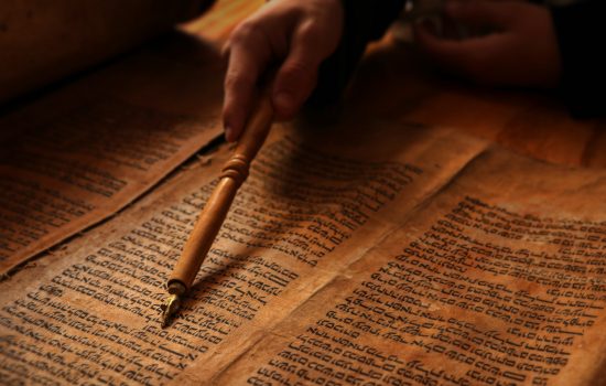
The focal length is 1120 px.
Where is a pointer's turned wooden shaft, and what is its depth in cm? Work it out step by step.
Pixel: (223, 195)
Endpoints: (170, 288), (269, 100)
Apparent size = √((269 − 170)² + (288 − 100)²) = 212 px
Actual size ≈ 12.0 cm
Depth = focal length × actual size ÷ apparent size = 1120 × 12.0 ÷ 212 = 63.4 cm
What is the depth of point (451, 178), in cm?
70.0
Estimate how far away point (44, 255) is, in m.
0.63
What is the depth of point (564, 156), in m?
0.74
